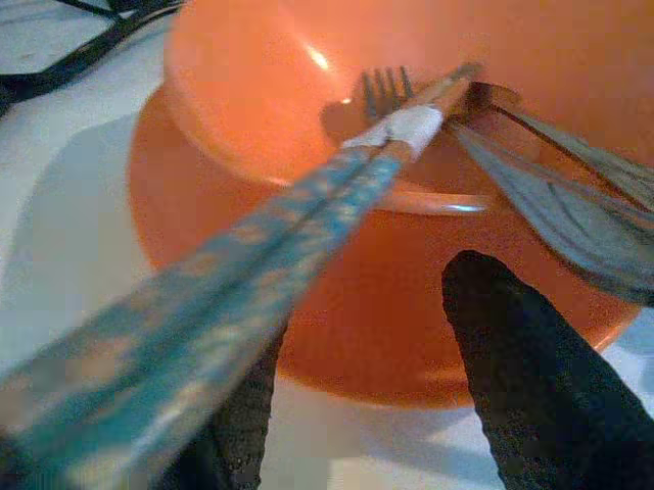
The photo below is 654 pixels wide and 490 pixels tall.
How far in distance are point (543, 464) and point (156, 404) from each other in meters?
0.055

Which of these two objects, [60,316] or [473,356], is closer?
[473,356]

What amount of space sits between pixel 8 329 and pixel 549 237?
0.172 metres

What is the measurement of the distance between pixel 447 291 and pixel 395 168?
0.107ft

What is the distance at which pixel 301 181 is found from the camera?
0.073 meters

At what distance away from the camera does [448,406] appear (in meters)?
0.105

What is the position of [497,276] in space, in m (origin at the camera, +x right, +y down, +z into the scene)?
(0.033, 0.006, 0.082)

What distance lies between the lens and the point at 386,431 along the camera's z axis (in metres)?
0.108

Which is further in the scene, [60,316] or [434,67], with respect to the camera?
[434,67]

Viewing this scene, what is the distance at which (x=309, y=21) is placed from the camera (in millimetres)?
172

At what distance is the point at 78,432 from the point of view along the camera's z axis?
0.139 feet

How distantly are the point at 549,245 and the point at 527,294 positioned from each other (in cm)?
1.3

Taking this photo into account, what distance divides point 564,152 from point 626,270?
5.3cm

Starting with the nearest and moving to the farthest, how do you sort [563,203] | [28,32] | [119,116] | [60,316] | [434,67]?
[563,203] → [60,316] → [434,67] → [119,116] → [28,32]

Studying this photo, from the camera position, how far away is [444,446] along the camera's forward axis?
0.106 m

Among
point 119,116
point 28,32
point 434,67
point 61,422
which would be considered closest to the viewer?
point 61,422

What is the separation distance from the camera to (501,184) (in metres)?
0.081

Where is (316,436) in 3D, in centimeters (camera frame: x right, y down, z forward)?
(-0.4, 5.0, 10.8)

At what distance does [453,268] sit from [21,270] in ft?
0.539

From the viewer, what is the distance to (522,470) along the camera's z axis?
0.065m

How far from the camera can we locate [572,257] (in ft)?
0.203

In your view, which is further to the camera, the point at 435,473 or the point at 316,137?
the point at 316,137

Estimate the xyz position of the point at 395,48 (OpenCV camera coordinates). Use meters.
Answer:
(0.028, -0.087, 0.181)
